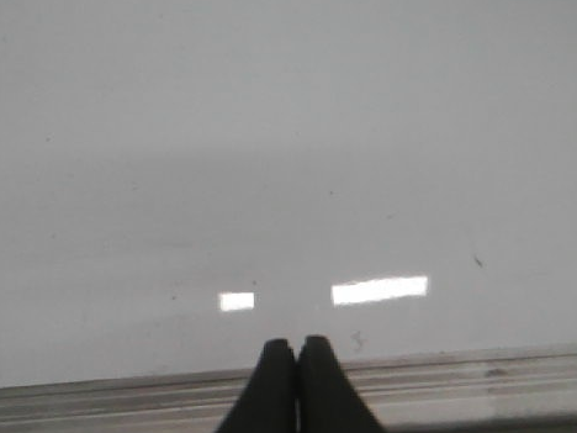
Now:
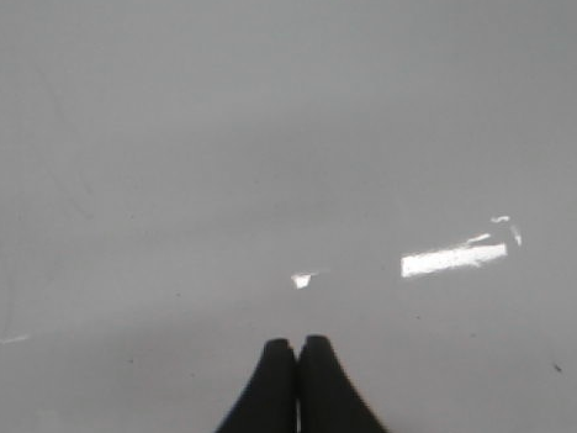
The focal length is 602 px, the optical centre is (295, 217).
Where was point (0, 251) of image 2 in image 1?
out of view
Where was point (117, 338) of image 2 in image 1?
out of view
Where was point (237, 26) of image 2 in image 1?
out of view
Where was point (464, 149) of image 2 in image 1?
[402, 8]
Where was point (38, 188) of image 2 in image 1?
out of view
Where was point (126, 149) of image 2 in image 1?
out of view
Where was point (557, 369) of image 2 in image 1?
[478, 263]
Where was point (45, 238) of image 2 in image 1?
out of view
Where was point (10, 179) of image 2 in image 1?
out of view
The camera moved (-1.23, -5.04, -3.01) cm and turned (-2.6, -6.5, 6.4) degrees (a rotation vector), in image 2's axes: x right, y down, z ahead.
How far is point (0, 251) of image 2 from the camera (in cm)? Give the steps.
Same point in image 1: out of view, so can't triangulate
Estimated depth ≈ 21.3 cm
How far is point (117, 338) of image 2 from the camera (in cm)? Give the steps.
Same point in image 1: out of view, so can't triangulate
Estimated depth ≈ 21.0 cm
